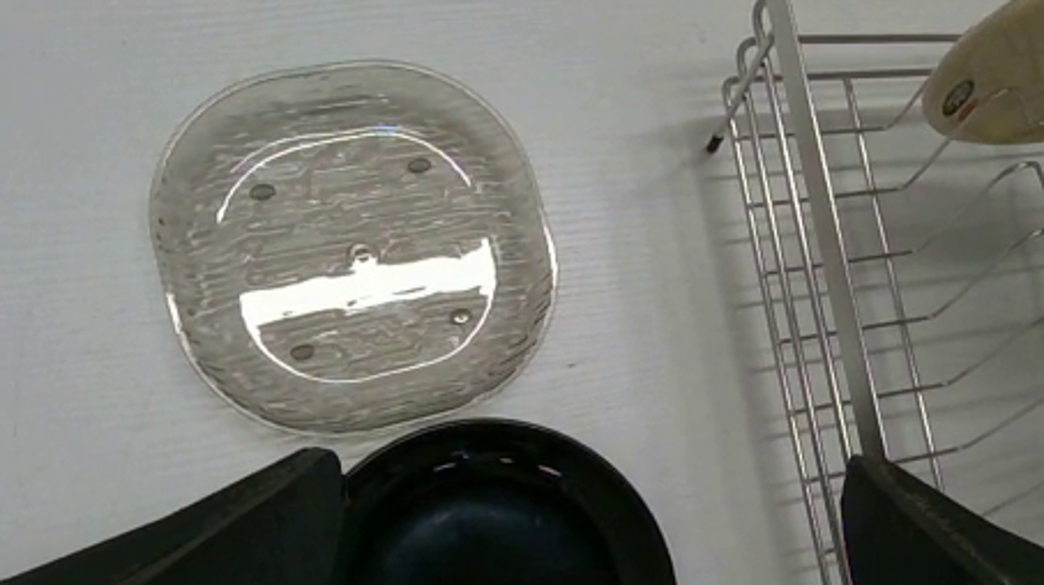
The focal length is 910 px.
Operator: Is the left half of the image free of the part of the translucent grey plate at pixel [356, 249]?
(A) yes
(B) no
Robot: B
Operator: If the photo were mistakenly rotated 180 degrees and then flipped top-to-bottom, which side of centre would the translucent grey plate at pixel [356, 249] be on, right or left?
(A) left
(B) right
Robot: B
